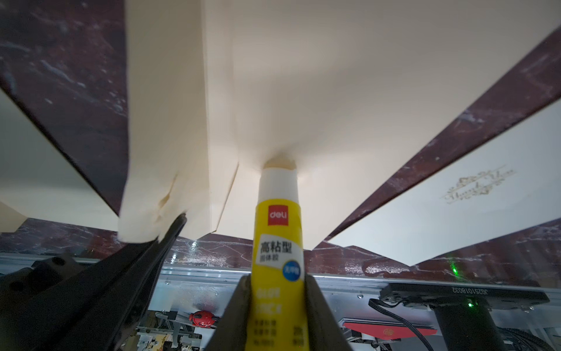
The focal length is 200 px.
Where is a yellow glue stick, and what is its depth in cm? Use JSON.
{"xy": [277, 322], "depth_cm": 7.2}
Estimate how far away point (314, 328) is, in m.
0.065
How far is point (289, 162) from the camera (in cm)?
11.8
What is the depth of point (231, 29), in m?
0.071
